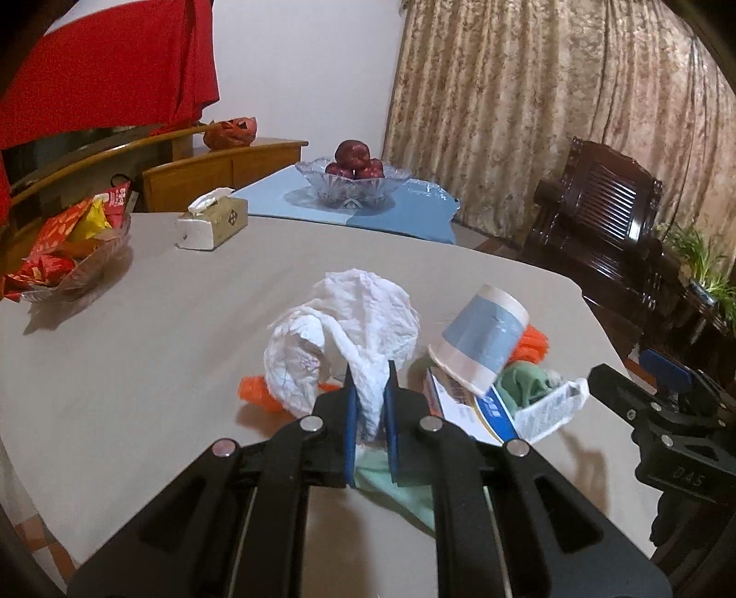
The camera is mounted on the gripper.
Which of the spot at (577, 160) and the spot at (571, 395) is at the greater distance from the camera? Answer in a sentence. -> My answer is the spot at (577, 160).
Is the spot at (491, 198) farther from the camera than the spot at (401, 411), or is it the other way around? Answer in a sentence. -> The spot at (491, 198) is further.
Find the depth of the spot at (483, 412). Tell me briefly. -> Roughly 17.7 cm.
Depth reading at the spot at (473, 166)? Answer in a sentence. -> The camera is 195.2 cm from the spot at (473, 166).
